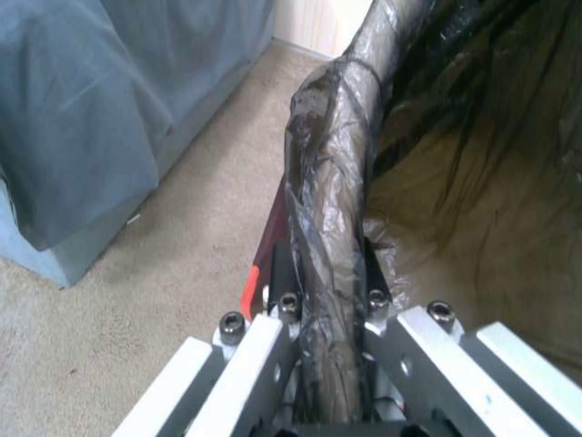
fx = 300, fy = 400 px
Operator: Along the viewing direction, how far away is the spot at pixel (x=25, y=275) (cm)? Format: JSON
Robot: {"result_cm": 42.4}
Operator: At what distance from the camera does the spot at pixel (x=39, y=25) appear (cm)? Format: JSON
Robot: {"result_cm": 20.4}
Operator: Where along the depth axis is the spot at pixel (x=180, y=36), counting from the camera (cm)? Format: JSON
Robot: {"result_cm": 36.2}
